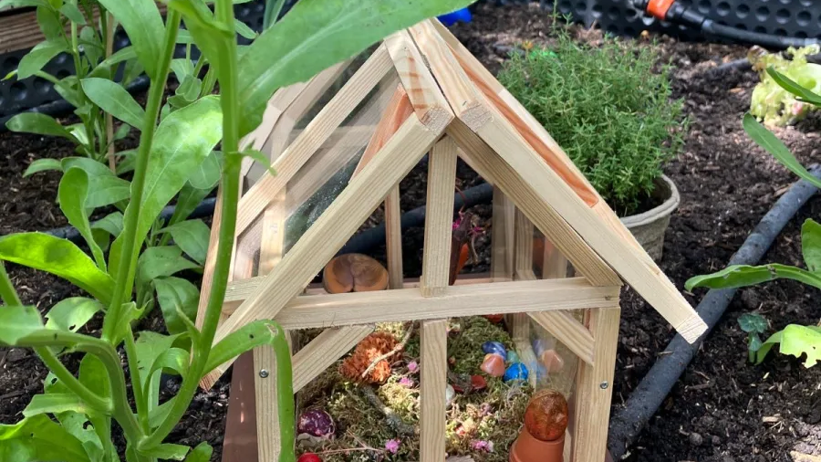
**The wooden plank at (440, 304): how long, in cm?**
22.7

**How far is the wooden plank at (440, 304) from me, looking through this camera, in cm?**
69.4

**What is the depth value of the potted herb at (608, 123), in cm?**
111.1

